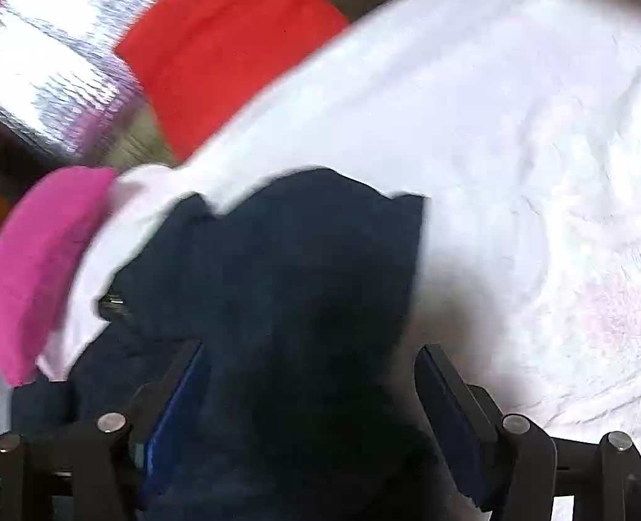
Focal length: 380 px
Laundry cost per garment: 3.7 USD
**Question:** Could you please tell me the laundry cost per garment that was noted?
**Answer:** The noted laundry cost is 3.7 USD per garment.

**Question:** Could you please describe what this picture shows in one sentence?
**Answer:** A gripper's two black jaws are around a dark piece of fabric lying on a white cloth surface, with a pink pillow, a red item and a shiny silver material in the background.

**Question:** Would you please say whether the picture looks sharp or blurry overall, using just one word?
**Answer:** Blurry

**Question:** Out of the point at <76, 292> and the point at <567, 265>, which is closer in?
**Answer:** the point at <567, 265>

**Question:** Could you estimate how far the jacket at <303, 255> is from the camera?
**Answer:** 21.6cm

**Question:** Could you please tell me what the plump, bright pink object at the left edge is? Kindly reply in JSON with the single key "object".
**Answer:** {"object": "pillow"}

